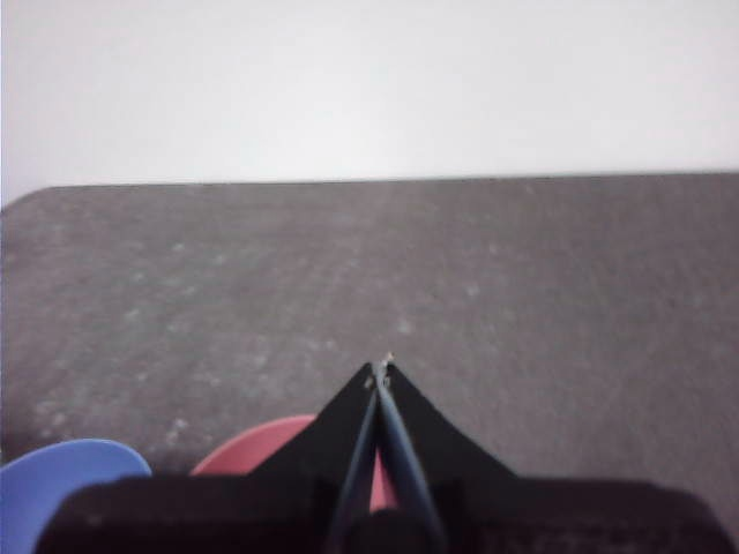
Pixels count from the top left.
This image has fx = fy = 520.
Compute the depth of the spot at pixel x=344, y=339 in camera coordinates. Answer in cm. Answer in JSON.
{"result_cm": 51.9}

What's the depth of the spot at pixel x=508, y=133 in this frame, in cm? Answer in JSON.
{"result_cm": 74.1}

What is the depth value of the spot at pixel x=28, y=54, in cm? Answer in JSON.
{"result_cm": 82.1}

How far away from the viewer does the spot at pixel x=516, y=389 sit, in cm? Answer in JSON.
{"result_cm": 44.1}

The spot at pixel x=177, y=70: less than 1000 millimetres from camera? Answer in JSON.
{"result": true}

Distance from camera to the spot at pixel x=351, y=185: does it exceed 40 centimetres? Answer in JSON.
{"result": true}

